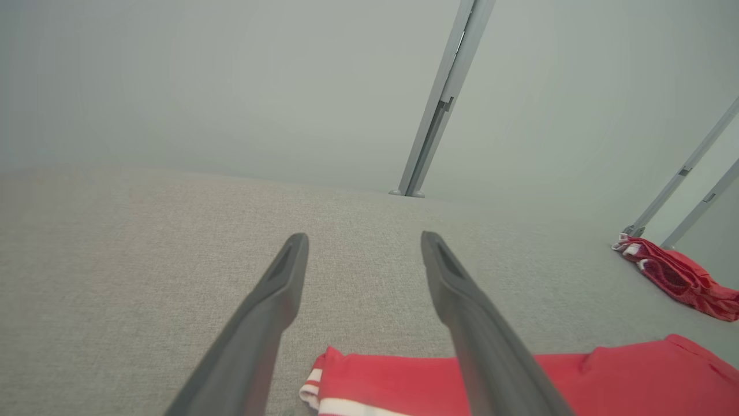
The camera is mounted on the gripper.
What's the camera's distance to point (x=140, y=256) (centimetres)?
23.4
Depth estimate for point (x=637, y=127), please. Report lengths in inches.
31.3
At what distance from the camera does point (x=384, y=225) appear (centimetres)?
35.8
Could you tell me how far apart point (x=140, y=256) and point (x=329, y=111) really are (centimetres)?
48.3
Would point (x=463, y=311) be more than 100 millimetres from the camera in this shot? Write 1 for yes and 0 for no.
0
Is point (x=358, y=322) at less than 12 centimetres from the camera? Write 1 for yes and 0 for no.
0
